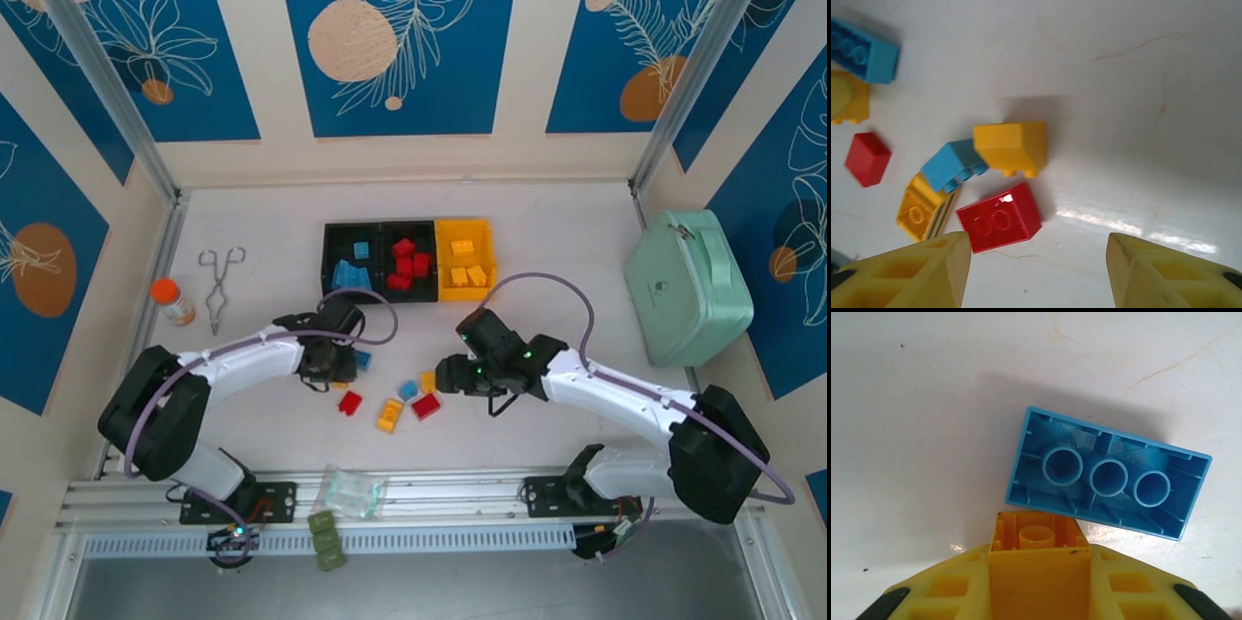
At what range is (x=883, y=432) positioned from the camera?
0.10 m

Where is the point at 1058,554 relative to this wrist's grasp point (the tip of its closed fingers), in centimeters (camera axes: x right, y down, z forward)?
(0.5, -0.9, -2.1)

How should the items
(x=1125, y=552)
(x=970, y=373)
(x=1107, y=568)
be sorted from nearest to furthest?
(x=1107, y=568) < (x=970, y=373) < (x=1125, y=552)

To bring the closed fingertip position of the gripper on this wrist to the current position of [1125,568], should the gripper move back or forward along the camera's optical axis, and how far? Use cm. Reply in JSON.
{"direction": "back", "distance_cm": 2.2}

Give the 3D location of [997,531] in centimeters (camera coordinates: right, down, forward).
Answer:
(-1.4, 2.3, 8.7)

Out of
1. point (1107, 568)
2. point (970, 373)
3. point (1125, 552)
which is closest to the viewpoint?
point (1107, 568)

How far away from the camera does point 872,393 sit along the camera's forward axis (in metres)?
0.09

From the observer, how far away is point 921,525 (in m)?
0.10

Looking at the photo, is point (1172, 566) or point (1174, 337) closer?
point (1174, 337)

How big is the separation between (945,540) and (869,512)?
0.03 meters

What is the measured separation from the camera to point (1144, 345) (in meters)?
0.10

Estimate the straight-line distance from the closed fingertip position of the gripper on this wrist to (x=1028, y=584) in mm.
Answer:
20

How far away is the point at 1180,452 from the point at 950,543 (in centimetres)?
9.5

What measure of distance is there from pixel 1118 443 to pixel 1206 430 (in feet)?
0.14

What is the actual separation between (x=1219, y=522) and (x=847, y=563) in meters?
0.17

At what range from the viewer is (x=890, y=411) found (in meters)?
0.09

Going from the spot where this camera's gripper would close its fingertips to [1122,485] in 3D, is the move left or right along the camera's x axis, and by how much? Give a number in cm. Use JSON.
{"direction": "right", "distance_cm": 2.7}

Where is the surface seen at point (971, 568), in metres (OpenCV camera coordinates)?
(-0.019, 0.030, 0.074)

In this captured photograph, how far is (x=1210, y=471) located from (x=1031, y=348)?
9.2cm

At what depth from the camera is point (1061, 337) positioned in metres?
0.09

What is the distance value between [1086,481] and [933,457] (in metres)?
0.06

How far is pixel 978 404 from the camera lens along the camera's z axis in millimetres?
96

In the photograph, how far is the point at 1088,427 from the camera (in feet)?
0.26

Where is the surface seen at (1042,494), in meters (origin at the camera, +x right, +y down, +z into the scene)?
(0.002, 0.010, 0.092)

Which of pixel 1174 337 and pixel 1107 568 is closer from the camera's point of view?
pixel 1107 568

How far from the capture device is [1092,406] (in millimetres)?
100
